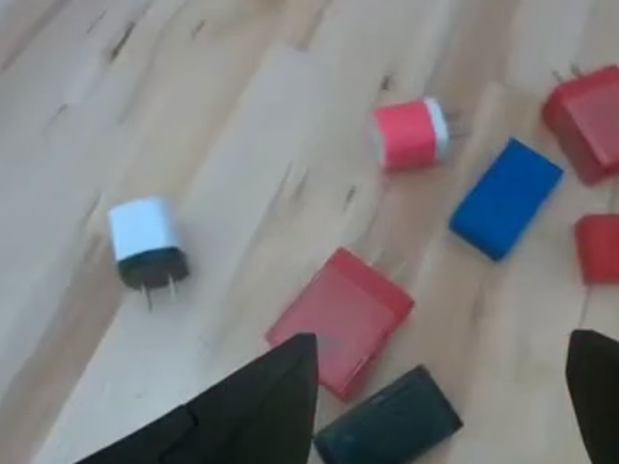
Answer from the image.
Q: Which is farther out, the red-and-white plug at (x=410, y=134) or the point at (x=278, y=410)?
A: The red-and-white plug at (x=410, y=134)
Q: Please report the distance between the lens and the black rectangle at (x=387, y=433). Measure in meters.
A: Roughly 0.247 m
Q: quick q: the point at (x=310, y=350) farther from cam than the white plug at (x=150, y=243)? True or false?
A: False
